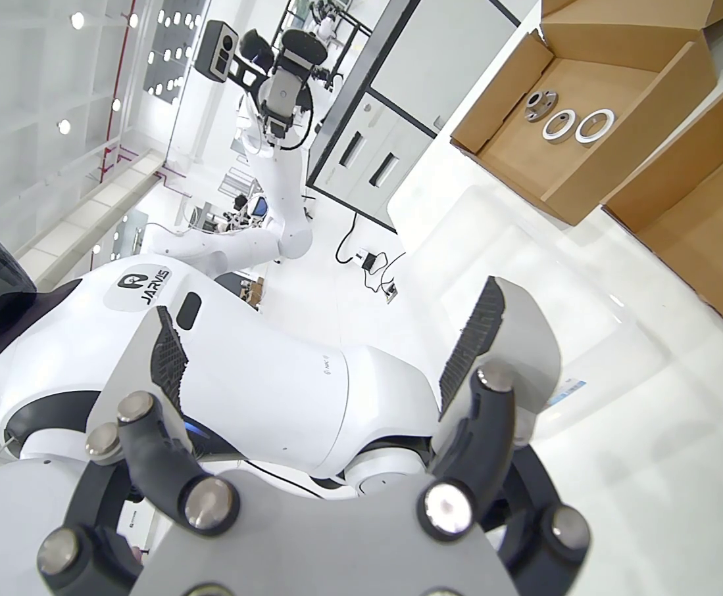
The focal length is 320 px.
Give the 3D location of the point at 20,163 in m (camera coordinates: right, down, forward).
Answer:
(-4.642, -1.831, 3.633)

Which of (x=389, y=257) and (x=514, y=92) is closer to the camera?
(x=514, y=92)

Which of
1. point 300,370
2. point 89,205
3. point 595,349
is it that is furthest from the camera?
point 89,205

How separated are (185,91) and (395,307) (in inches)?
244.55

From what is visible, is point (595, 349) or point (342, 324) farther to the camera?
point (342, 324)

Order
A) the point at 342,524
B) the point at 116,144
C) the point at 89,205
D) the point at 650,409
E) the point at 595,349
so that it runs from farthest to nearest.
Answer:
the point at 116,144
the point at 89,205
the point at 595,349
the point at 650,409
the point at 342,524

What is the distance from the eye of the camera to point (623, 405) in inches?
12.07

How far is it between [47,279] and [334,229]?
4.204 meters

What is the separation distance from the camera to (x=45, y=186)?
13.795 ft

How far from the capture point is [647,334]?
0.311 metres

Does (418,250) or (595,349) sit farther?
(418,250)

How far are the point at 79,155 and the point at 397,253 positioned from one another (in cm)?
605.7

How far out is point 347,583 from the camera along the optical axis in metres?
0.050

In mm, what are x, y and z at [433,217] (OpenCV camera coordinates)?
(146, -171, 685)

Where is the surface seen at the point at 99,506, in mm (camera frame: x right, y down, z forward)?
(-54, 43, 59)

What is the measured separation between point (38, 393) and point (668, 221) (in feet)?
2.177

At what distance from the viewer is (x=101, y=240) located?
476.7 cm

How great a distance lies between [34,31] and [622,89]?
18.467 ft

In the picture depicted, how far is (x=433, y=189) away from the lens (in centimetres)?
72.9

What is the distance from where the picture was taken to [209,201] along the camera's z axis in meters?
5.889

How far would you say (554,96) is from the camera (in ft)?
1.662

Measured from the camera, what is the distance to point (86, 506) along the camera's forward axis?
2.29 inches

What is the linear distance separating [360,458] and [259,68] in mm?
615
